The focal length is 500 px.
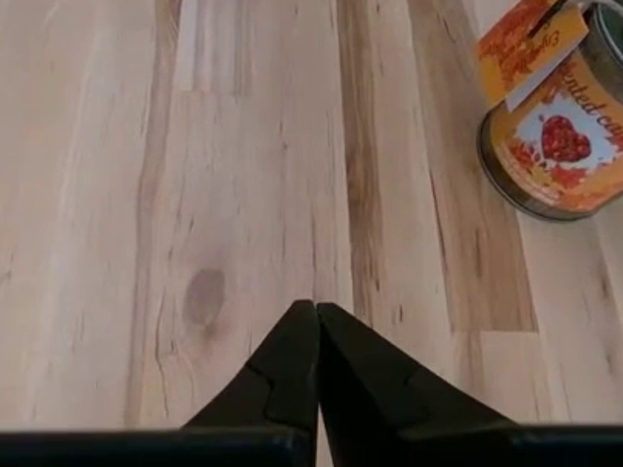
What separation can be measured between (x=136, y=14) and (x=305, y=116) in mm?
107

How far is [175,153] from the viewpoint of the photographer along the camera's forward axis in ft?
0.768

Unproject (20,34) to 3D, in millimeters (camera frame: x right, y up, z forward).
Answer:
(-148, 101, 243)

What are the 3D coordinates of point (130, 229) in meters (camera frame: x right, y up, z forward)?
(-0.080, 0.002, 0.216)

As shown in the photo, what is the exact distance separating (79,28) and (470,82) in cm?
21.4

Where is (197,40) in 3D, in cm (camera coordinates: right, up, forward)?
(-6.1, 10.2, 26.2)

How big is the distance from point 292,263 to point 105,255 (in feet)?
0.267

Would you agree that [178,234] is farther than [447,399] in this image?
Yes

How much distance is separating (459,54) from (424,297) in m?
0.150

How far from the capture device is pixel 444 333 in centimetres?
22.6

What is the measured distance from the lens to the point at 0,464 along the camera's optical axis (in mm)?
33

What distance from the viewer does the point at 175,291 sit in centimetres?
20.9

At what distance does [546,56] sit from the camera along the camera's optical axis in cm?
21.0

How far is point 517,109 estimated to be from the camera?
236mm

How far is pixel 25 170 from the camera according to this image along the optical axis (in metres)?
0.216

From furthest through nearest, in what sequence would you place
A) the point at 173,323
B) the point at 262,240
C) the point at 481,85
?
1. the point at 481,85
2. the point at 262,240
3. the point at 173,323

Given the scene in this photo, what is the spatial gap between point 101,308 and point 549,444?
7.65 inches

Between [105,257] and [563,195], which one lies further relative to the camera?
[563,195]

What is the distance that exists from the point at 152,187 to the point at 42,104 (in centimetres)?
6.9

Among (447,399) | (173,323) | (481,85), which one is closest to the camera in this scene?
(447,399)

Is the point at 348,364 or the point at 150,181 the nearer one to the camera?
the point at 348,364

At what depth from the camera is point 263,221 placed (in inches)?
9.04

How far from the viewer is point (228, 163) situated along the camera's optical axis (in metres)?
0.238
